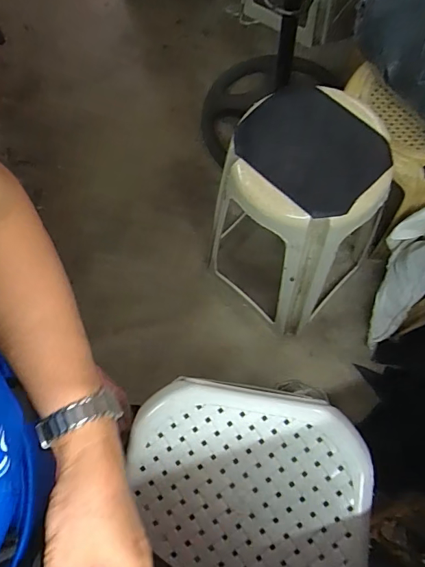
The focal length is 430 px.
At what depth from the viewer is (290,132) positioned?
73.0cm

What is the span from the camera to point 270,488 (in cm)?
55.5

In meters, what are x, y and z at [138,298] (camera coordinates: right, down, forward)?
(-0.214, 0.042, 1.248)

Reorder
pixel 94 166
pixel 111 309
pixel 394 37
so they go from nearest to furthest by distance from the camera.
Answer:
pixel 394 37 → pixel 111 309 → pixel 94 166

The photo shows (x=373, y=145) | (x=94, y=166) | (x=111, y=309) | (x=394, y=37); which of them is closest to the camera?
(x=373, y=145)

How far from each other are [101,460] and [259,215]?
53.4 centimetres

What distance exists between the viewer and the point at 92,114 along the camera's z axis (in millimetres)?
1457

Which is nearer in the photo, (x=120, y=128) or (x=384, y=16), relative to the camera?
(x=384, y=16)

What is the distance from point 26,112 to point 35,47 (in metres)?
0.28

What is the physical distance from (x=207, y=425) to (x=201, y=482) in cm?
7.1

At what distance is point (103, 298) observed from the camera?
4.096 ft

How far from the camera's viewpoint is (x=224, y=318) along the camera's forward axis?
1.21 m

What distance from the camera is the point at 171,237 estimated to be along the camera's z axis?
1.28 meters

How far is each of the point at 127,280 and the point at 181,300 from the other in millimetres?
175

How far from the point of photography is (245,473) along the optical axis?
0.56 meters

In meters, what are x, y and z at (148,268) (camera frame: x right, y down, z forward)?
(-0.187, -0.045, 1.267)

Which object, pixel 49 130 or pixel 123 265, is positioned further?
pixel 49 130

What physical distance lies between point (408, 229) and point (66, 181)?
1.04m

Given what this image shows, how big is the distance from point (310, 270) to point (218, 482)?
45.6cm

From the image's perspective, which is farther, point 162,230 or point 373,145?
point 162,230

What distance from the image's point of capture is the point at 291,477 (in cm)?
55.7

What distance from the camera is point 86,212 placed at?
134.2 cm

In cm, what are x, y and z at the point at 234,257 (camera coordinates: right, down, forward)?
(6.3, -7.5, 127.0)
